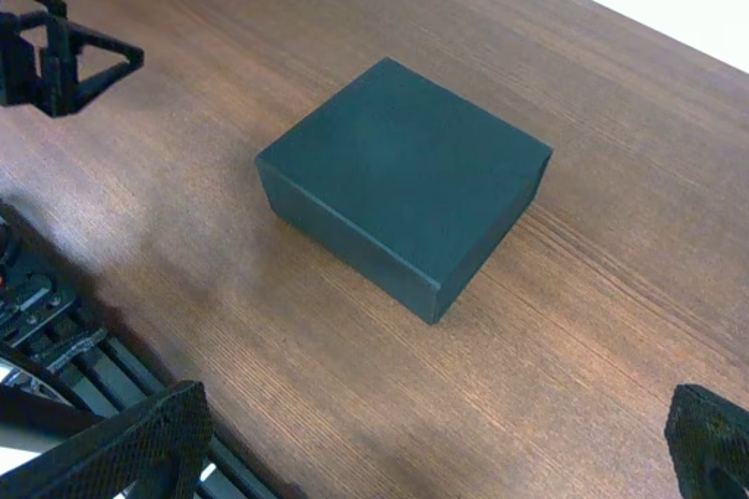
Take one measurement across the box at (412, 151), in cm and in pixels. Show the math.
Real size ≈ 19.4 cm
Endpoints: (338, 256), (454, 94)
Size in pixels = sqrt((454 - 338)^2 + (256 - 94)^2) = 199 px
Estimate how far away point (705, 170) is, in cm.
55.3
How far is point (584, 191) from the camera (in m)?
0.526
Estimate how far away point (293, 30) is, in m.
0.640
